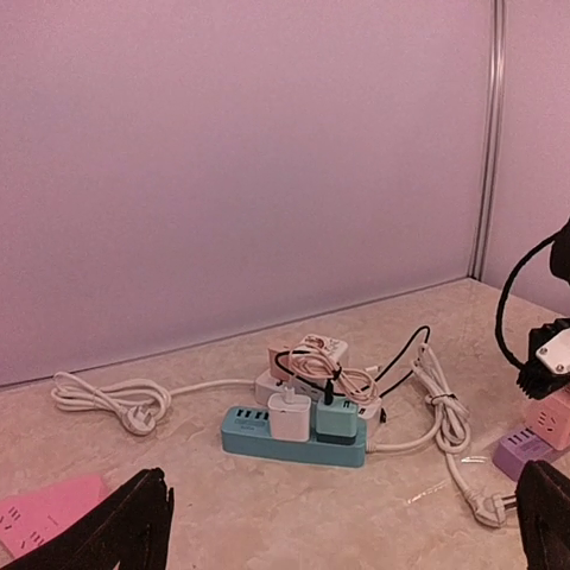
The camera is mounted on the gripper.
If a visual-servo error is the teal power strip @ (245, 430)'s pixel position minus the pink block @ (25, 521)'s, does the x part of that error point right or left?
[a] right
[b] left
Answer:
[a]
If the teal power strip @ (245, 430) were turned to face away from the pink block @ (25, 521), which way would it face in the image, left or right?
[a] right
[b] left
Answer:
[a]
If the items were listed from top to bottom as they appear in the image, would the teal power strip @ (245, 430) come before the pink block @ (25, 521)?
[a] no
[b] yes
Answer:
[b]
If the pink block @ (25, 521) were put where the teal power strip @ (245, 430) is and the teal power strip @ (245, 430) where the pink block @ (25, 521) is, would the teal power strip @ (245, 430) be moving away from the camera?
[a] yes
[b] no
Answer:
[b]
